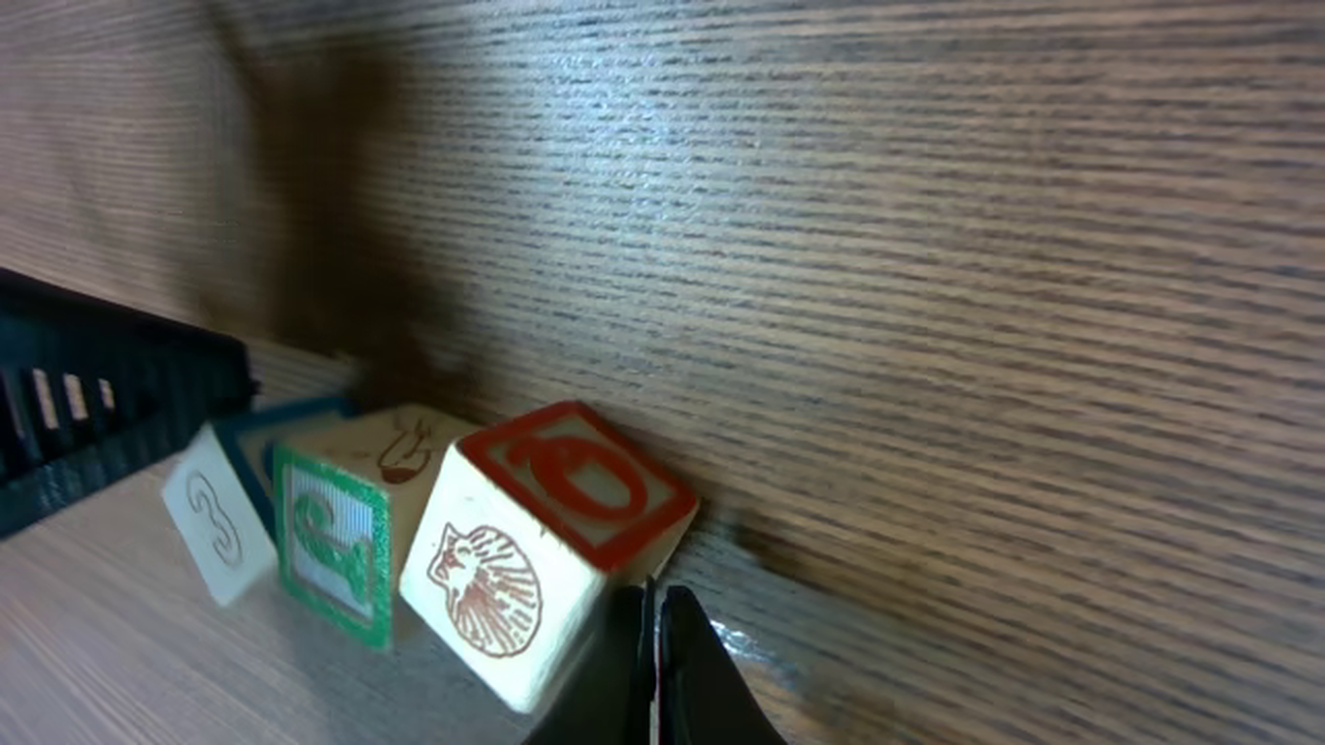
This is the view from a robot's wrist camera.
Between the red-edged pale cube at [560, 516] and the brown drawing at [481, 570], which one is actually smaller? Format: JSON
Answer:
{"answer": "brown drawing"}
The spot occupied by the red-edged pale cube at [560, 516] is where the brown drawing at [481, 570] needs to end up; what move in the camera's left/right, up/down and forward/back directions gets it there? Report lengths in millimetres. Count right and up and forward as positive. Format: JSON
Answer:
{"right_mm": 11, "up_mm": 8, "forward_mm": -1}
